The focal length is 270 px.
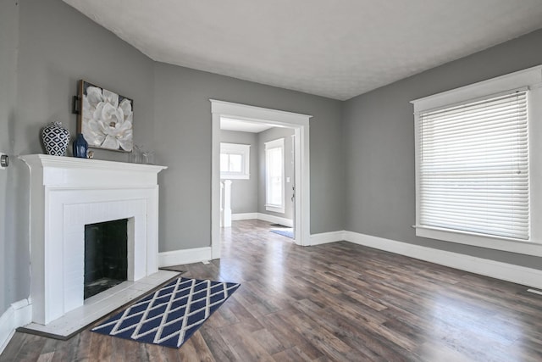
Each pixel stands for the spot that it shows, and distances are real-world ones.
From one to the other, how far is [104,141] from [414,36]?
11.2ft

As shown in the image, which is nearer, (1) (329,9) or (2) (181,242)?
(1) (329,9)

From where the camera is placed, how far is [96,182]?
244 centimetres

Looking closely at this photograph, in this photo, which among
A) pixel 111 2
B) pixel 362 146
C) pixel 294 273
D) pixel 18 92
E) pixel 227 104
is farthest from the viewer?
pixel 362 146

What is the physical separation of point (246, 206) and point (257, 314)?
5.89 meters

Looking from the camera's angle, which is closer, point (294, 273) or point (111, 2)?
point (111, 2)

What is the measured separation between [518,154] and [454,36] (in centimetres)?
144

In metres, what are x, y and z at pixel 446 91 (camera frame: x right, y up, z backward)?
(2.27, 1.15, -3.54)

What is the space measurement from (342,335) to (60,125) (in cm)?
272

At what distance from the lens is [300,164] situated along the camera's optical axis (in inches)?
190

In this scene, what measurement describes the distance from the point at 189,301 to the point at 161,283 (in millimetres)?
560

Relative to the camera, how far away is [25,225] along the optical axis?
2.07 metres

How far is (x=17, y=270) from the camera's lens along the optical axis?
78.7 inches

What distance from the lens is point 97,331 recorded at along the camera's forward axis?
194 centimetres

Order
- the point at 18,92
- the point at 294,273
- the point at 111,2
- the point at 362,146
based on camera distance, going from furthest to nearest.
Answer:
the point at 362,146, the point at 294,273, the point at 111,2, the point at 18,92

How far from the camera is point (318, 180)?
4930mm

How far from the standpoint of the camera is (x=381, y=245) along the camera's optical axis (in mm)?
4438

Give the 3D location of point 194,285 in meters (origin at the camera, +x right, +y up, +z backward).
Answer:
(-0.79, -1.08, -2.83)

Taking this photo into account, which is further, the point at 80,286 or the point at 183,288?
the point at 183,288

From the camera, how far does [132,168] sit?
9.21ft

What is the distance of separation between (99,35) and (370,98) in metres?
3.93

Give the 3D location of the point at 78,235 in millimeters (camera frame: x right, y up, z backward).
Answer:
(-1603, -451, -2279)

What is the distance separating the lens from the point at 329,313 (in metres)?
2.25
